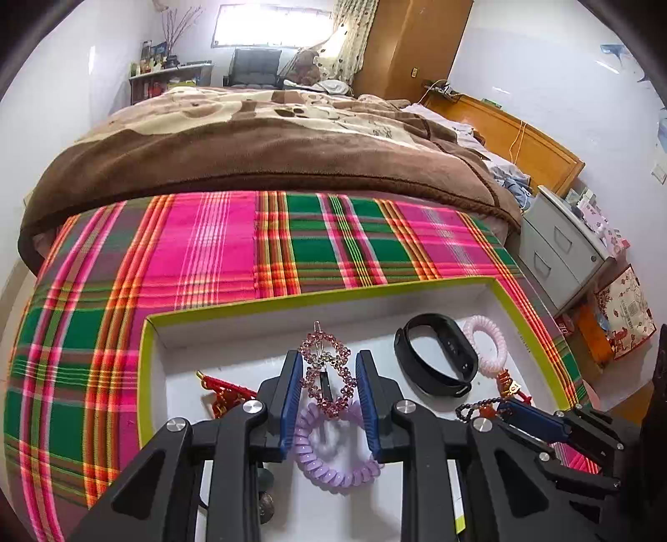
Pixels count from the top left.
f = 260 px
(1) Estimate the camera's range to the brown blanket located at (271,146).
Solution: 52.0 cm.
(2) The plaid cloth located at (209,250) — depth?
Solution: 19.8 cm.
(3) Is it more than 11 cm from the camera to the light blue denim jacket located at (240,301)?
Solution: No light blue denim jacket in this image.
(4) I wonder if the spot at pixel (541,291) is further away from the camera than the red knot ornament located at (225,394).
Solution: Yes.
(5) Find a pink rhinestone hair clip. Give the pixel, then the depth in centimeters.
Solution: (323,367), 13.1 cm
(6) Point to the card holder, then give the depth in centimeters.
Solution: No card holder visible.
